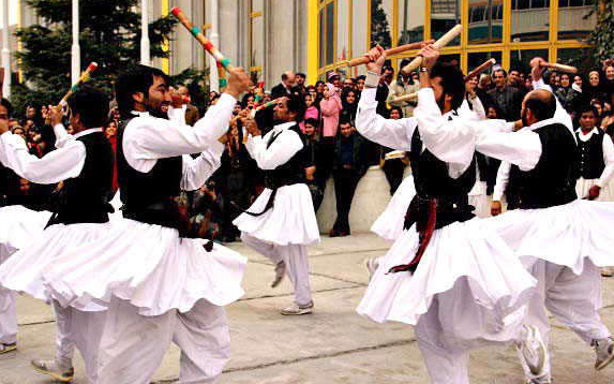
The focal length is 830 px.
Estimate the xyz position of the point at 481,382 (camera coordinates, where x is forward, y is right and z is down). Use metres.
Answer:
(5.65, 1.20, 1.31)

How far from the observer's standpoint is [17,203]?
6.72 m

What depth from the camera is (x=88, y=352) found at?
513 cm

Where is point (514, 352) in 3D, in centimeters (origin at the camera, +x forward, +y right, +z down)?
(649, 164, 126)

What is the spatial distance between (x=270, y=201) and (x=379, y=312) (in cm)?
380

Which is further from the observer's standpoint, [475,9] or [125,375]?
[475,9]

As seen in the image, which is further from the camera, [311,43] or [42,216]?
[311,43]

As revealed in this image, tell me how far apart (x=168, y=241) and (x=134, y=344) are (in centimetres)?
57

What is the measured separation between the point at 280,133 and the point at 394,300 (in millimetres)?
3763

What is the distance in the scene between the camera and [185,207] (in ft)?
15.4

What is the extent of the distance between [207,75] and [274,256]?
45.1ft

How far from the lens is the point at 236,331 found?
7.18 metres

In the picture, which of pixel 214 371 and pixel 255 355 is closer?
pixel 214 371

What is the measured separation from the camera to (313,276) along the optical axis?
10.4 m

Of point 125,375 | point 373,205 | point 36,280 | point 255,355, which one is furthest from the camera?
point 373,205

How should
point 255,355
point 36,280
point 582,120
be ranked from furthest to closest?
point 582,120, point 255,355, point 36,280

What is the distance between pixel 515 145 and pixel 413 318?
140 centimetres

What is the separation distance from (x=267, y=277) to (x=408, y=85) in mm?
6156

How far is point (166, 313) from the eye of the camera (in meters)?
4.46

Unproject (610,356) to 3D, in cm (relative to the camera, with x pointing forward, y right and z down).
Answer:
(562, 207, 112)

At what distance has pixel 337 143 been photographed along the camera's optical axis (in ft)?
48.3

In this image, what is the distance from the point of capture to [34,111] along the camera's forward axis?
14936 millimetres

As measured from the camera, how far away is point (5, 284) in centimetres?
524
